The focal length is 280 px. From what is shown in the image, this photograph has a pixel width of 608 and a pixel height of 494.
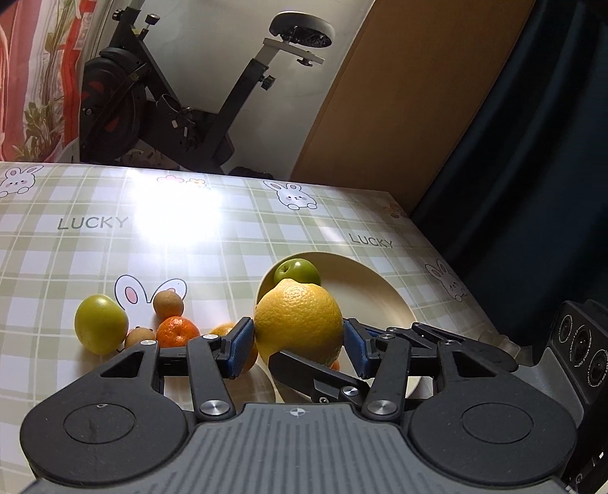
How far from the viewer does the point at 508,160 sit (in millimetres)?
461

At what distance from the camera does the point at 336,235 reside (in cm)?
43.9

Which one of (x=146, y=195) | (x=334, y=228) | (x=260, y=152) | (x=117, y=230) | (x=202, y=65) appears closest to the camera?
(x=117, y=230)

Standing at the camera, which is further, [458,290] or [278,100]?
[278,100]

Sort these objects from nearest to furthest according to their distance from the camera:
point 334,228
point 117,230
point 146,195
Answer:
point 117,230, point 146,195, point 334,228

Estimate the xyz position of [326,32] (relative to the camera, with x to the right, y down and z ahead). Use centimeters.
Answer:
(8.1, -63.9, 62.7)

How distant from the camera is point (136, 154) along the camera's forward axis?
1.084m

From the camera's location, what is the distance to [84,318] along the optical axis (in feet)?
0.539

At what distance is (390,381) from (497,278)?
0.544 meters

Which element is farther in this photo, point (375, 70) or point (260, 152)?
point (260, 152)

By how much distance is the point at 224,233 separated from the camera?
0.349 meters

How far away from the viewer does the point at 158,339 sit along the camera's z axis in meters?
0.201

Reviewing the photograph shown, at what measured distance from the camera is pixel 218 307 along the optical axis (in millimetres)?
271

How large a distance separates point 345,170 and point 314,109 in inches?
26.42

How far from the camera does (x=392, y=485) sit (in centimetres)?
3.5

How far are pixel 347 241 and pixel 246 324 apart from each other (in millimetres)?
319

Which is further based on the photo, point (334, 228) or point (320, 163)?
point (320, 163)

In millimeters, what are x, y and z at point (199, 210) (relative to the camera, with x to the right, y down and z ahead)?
(-131, -61, 362)

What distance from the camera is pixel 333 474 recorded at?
3.9cm

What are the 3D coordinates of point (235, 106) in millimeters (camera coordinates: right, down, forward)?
(-212, -511, 861)

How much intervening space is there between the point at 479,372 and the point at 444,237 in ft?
2.049

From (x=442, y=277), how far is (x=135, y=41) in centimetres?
121.4

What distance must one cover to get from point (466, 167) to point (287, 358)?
633mm
